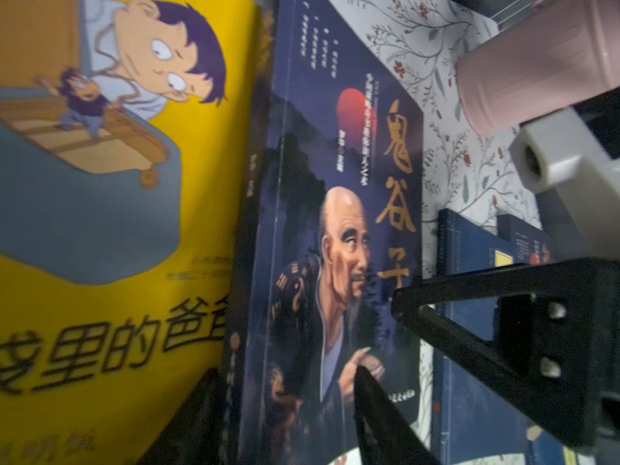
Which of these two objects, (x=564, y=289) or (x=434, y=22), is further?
(x=434, y=22)

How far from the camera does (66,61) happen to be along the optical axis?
0.072 meters

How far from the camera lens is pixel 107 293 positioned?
0.073 metres

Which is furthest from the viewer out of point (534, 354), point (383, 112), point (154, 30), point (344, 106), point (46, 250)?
point (383, 112)

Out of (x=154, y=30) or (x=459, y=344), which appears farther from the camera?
(x=459, y=344)

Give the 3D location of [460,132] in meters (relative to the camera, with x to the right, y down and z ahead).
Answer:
(0.160, -0.101, 0.298)

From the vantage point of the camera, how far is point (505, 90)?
27.8 centimetres

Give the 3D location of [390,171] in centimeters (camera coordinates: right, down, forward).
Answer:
(4.8, -3.5, 16.4)

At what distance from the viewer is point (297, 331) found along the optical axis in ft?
0.321

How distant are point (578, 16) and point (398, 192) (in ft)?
0.738

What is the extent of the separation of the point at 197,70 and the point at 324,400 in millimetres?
133

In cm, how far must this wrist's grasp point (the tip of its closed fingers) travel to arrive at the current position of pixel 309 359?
1.2

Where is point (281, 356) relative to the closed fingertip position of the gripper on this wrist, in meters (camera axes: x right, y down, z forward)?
(-0.001, -0.009, -0.004)

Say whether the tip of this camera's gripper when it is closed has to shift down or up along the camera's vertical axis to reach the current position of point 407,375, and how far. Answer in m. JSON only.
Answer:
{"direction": "down", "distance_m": 0.027}

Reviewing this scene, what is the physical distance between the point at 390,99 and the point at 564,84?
19.8 centimetres

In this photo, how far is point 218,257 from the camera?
0.318 feet

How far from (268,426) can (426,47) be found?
0.322 meters

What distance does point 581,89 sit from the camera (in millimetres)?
254

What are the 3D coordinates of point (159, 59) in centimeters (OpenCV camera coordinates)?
(-5.5, -6.0, 9.0)

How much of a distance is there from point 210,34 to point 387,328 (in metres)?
0.156

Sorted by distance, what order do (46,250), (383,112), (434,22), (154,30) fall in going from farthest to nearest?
(434,22)
(383,112)
(154,30)
(46,250)

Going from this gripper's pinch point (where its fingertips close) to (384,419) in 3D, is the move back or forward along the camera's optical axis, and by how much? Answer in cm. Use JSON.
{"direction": "back", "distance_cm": 2.3}

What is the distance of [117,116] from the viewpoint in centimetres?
7.9

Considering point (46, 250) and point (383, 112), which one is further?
point (383, 112)

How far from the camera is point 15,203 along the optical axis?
0.061m

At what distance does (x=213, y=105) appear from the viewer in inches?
4.02

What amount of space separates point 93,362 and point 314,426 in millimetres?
79
